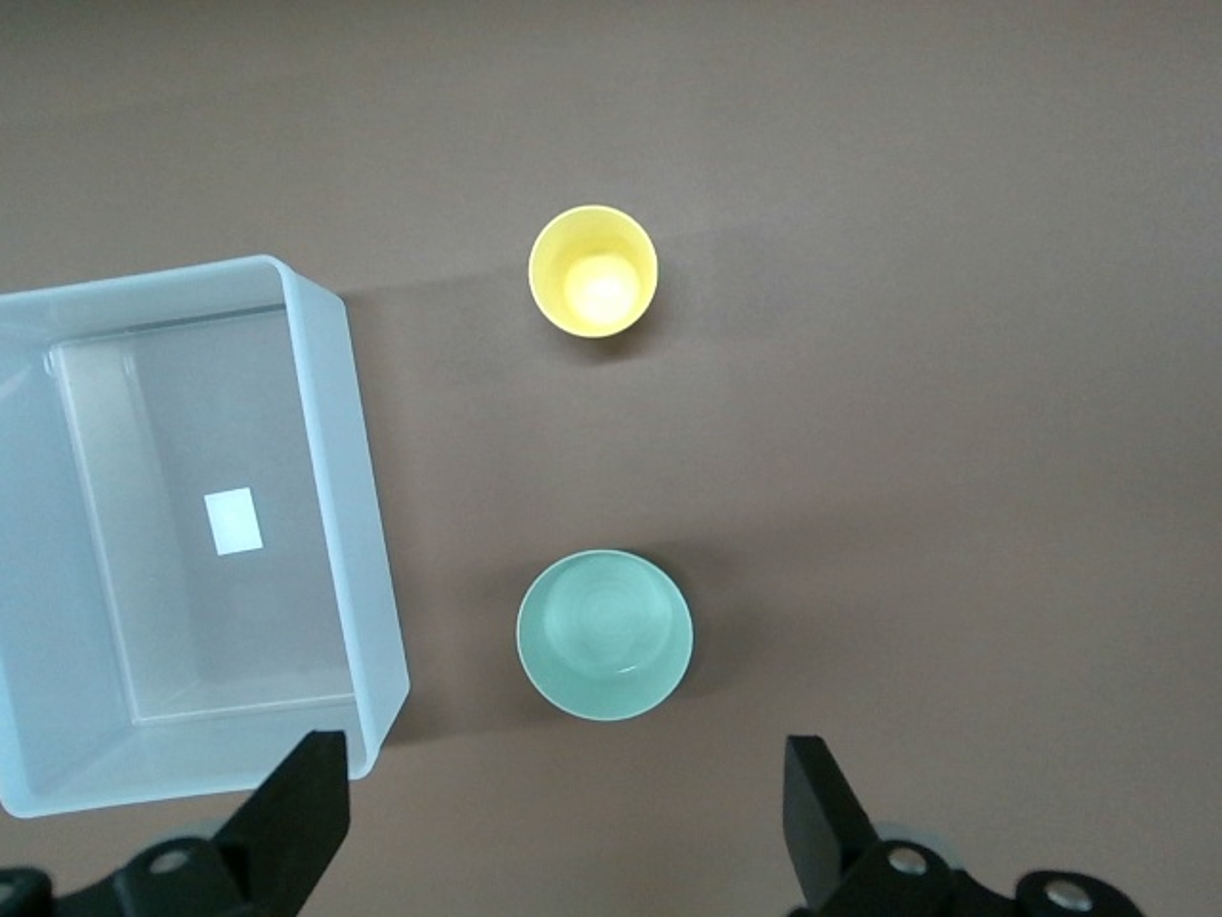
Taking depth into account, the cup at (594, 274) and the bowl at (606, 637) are 26.0 cm apart.
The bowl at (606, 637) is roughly 12.3 cm across.
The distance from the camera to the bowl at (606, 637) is 54.4 cm.
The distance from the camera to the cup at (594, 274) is 50.9 cm.
